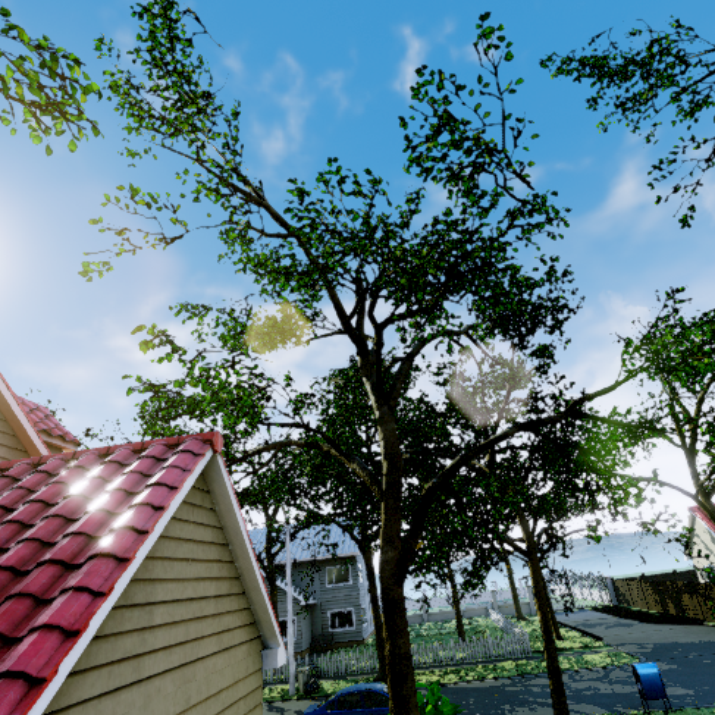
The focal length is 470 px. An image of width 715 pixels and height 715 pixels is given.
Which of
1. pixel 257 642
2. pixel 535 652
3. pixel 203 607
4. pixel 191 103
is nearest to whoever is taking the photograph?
pixel 203 607

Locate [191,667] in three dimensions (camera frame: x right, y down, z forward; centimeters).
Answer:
(-219, 411, 632)

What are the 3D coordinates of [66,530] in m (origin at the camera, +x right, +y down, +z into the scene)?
(-3.37, 2.01, 5.58)

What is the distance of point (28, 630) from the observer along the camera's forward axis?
410 centimetres

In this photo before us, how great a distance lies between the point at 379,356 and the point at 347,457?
7.59 feet

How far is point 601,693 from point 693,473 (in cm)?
1898

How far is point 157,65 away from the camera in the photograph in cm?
897

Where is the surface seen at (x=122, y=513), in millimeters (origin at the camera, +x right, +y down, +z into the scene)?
(-2802, 1860, 5716)

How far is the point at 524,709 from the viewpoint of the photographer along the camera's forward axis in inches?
631

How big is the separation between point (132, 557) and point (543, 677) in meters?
21.7

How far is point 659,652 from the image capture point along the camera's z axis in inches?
865

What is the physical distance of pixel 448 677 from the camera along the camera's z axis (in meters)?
22.0

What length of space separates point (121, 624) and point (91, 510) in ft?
4.53

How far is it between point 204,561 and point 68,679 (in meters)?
2.86

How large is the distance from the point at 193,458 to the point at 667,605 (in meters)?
39.9

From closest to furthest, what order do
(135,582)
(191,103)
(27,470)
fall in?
1. (135,582)
2. (27,470)
3. (191,103)

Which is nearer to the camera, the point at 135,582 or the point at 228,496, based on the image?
the point at 135,582

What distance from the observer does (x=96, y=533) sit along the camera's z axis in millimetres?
5376

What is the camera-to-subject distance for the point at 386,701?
15.8m

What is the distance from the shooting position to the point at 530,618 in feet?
133

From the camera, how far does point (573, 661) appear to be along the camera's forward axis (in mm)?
21875

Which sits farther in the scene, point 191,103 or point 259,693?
point 191,103

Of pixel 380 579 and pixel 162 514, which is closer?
pixel 162 514
